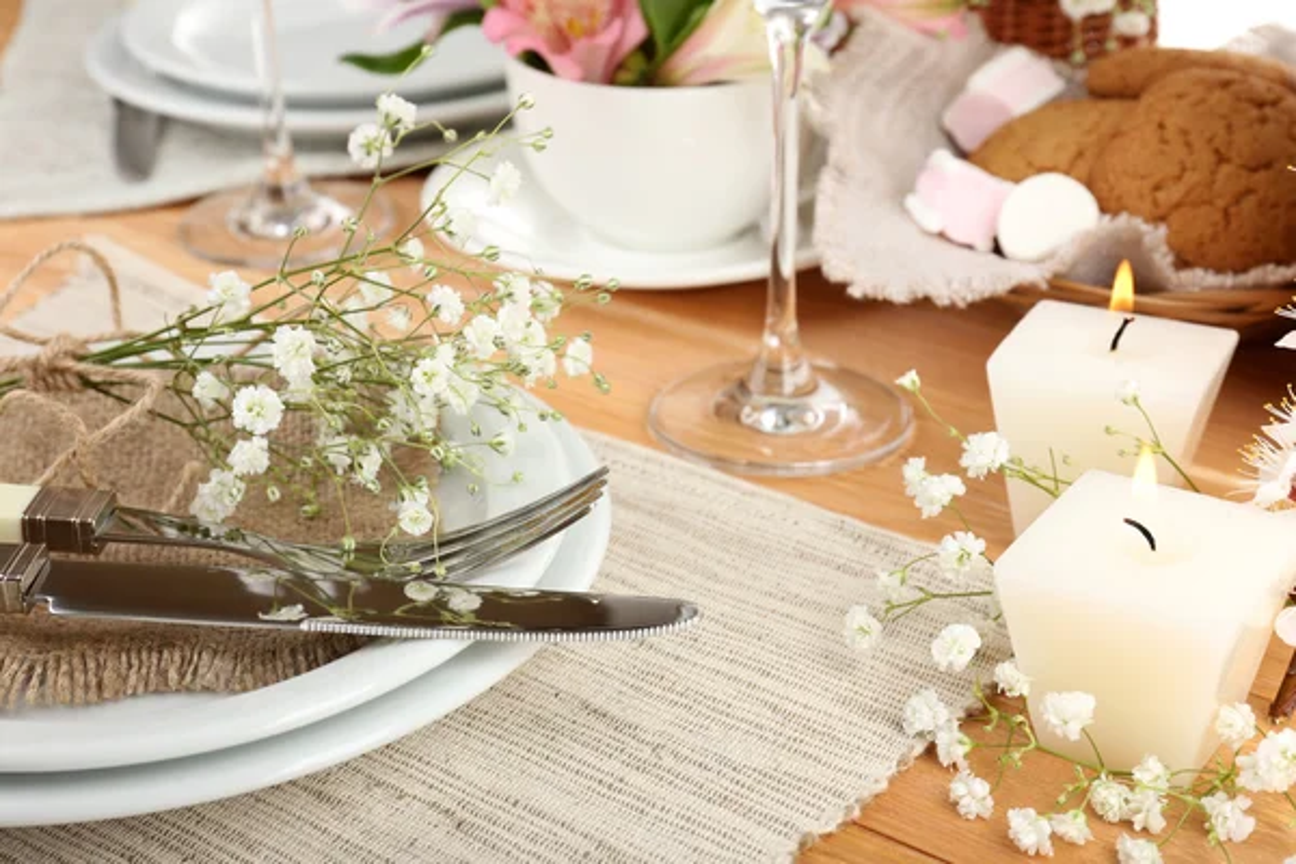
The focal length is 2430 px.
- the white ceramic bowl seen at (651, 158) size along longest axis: 9.8 cm
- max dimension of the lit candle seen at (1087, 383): 7.9 cm
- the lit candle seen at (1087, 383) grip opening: 5.4 cm
